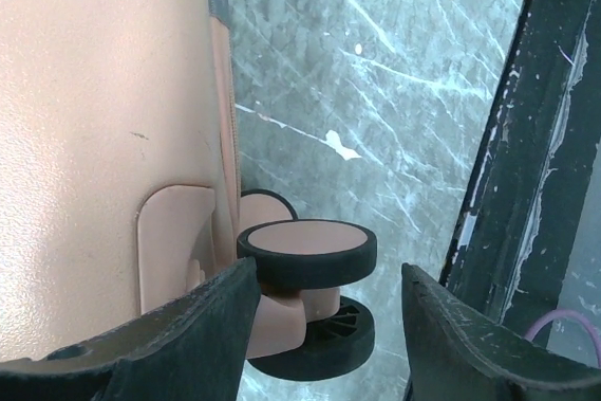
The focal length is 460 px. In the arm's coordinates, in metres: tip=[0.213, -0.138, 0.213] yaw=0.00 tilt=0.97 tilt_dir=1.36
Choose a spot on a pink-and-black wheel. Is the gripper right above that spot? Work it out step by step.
Pink-and-black wheel: at (307, 252)
Spot straight below the gripper: (319, 269)
Gap right in the image ≈ -0.004 m
Gap up in the image ≈ 0.006 m
Image right, in the arm's axes = (cos(yaw), sin(yaw)) = (cos(0.00), sin(0.00)) = (1.000, 0.000)
Image up, in the arm's axes = (-sin(yaw), cos(yaw)) = (0.000, 1.000)
Move = gap right × image right + gap up × image up = -0.004 × (1.000, 0.000) + 0.006 × (0.000, 1.000) = (-0.004, 0.006) m
Target = tip + move = (0.213, -0.138) + (-0.004, 0.006) = (0.209, -0.132) m
Distance to move = √((-0.004)² + 0.006²) = 0.007 m
Lined up (within 0.02 m)? 0.007 < 0.02, so yes
